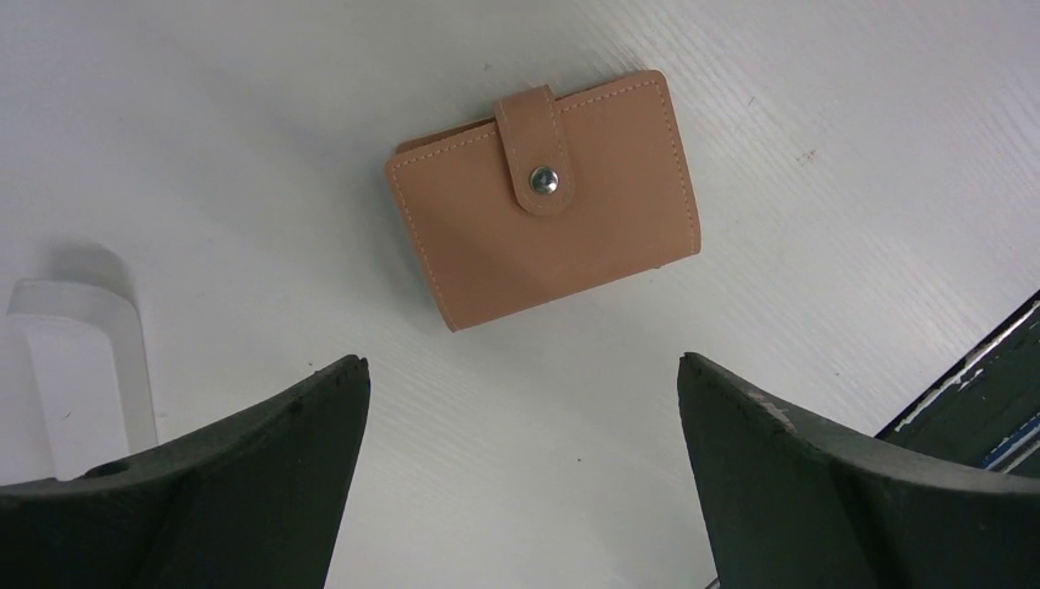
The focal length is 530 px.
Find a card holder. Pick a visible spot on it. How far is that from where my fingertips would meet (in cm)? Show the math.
Where the fingertips would meet: at (521, 362), depth ≈ 14.9 cm
Card holder: at (543, 193), depth ≈ 18.6 cm
Forward = object depth − fingertip depth = 18.6 − 14.9 = 3.7 cm
Right of the fingertips ≈ 0.7 cm
Down from the fingertips ≈ -5.5 cm
Total distance = √(forward² + right² + down²) = √(3.7² + 0.7² + (-5.5)²) = 6.7 cm
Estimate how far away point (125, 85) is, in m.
0.186
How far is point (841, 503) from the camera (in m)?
0.069
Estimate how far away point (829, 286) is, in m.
0.243
